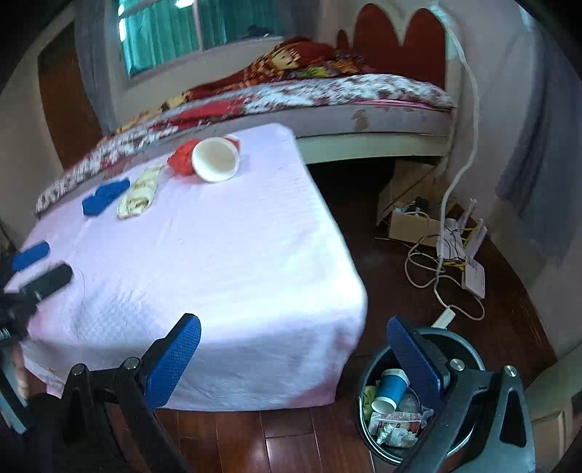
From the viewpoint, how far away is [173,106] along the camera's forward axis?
1039mm

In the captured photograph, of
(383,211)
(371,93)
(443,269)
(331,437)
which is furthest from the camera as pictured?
(383,211)

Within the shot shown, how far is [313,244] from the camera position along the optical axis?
0.660 feet

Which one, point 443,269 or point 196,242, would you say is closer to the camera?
point 196,242

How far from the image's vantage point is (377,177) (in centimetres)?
103.6

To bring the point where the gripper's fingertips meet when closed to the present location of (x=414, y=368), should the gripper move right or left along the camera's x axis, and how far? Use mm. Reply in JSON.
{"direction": "right", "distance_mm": 49}

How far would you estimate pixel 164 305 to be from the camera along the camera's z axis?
0.575 feet

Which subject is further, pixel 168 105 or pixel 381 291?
pixel 168 105

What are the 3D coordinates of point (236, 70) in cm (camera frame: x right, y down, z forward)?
(-49.5, -156.1, 141.5)

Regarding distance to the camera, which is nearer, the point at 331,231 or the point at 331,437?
the point at 331,231

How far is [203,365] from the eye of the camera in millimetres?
190

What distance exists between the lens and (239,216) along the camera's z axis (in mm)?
249

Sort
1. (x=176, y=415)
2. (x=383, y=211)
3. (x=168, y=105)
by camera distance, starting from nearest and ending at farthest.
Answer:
(x=176, y=415)
(x=383, y=211)
(x=168, y=105)

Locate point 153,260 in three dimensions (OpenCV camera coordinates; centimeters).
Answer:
(-15.9, 1.1, 21.8)

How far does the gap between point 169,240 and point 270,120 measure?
1.647 ft

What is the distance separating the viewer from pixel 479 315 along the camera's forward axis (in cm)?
51.9

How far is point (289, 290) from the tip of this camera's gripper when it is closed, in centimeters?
4.3

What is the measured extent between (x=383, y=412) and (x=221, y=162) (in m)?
0.54

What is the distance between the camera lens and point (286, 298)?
168mm

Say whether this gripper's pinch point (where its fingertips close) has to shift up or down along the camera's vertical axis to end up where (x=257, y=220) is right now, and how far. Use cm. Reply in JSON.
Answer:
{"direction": "up", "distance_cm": 6.9}

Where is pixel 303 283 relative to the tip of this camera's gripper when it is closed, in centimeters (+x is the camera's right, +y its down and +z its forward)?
(0.7, -1.1, 4.5)

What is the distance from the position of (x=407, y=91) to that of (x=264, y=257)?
2.586 feet

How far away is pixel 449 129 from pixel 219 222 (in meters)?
0.95

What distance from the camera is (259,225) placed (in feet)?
0.76

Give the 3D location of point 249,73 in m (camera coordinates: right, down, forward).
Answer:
(-0.309, -1.250, 1.187)

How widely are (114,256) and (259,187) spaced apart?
0.760 feet

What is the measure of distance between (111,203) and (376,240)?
0.84 meters
